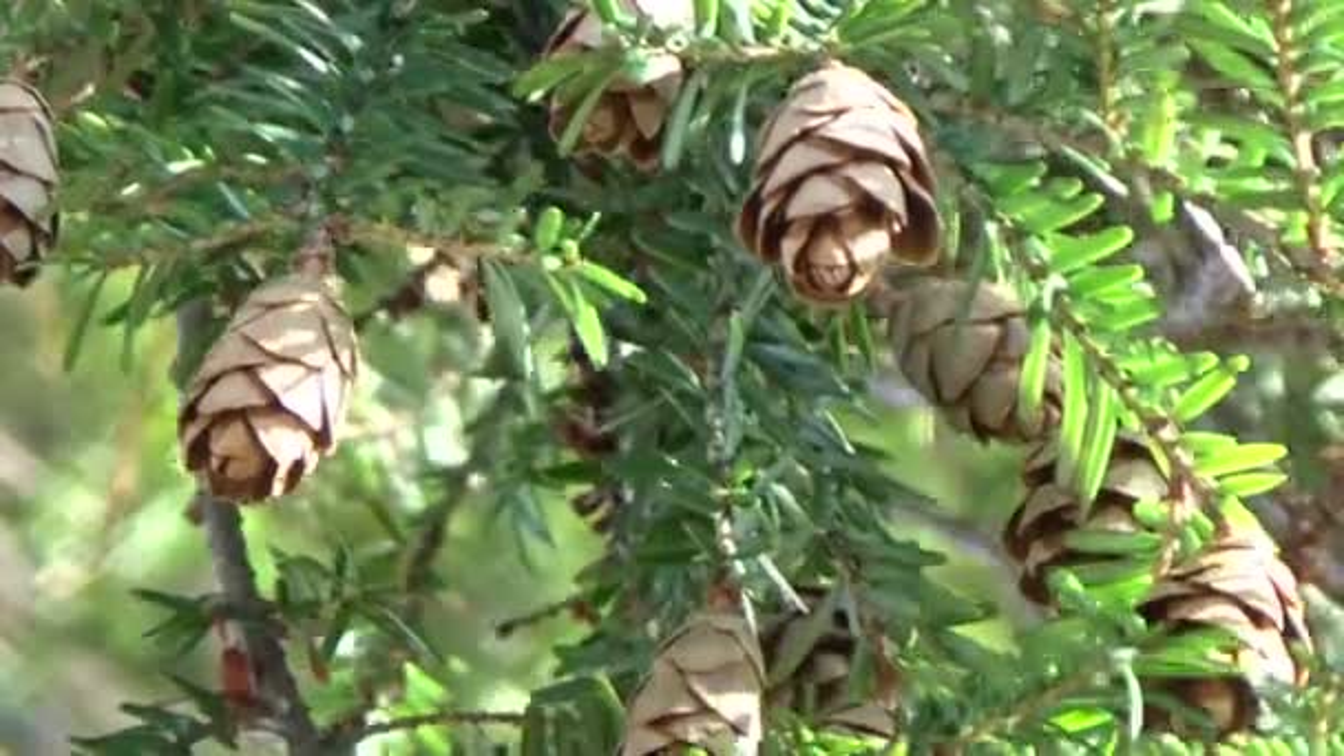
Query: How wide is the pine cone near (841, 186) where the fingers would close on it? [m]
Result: Roughly 0.014 m.
